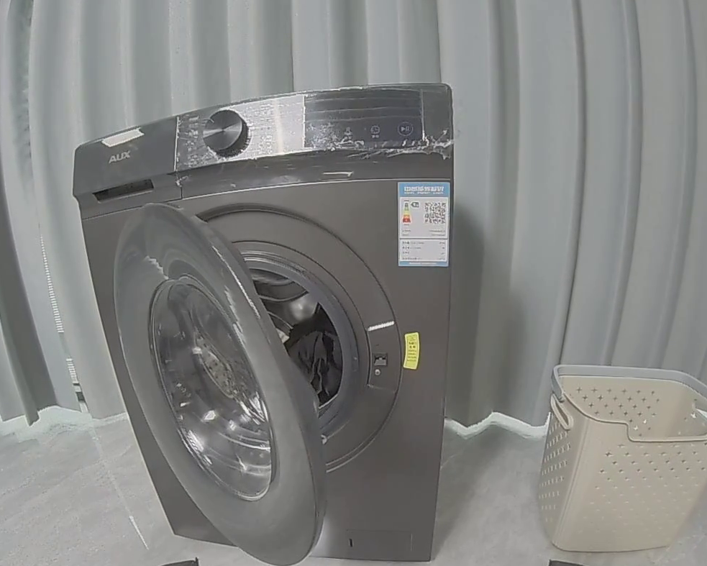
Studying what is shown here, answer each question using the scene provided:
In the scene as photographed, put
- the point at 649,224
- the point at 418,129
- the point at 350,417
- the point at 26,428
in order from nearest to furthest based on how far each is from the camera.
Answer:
the point at 418,129, the point at 350,417, the point at 649,224, the point at 26,428

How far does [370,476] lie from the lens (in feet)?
1.894

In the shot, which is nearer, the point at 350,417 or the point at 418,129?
the point at 418,129

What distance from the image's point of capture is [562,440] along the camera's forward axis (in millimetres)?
643

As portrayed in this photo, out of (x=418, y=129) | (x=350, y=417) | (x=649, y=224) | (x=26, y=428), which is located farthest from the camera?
(x=26, y=428)

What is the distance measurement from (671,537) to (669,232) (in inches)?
33.81

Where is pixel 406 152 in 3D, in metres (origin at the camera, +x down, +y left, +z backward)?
(-0.166, -0.064, -0.474)

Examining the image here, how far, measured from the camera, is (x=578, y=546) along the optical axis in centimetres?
58.1

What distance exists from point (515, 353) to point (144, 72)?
1.440m

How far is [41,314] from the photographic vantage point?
1.177 metres

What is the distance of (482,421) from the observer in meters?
1.141

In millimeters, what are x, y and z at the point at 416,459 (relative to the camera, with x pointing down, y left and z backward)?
(287, -105, -560)

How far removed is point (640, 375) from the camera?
28.95 inches

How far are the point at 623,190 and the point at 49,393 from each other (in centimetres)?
213.9

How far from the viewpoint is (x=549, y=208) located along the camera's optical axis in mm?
998

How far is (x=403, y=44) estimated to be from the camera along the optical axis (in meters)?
0.927

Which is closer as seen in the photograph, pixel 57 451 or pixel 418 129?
pixel 418 129

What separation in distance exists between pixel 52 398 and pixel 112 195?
1235 millimetres

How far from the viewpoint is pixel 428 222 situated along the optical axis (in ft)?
1.628

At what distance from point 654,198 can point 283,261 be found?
3.571 ft

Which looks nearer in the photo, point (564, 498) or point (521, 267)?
point (564, 498)

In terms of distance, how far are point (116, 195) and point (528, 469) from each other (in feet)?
3.784

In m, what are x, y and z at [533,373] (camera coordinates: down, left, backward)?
(0.268, -0.573, -1.087)
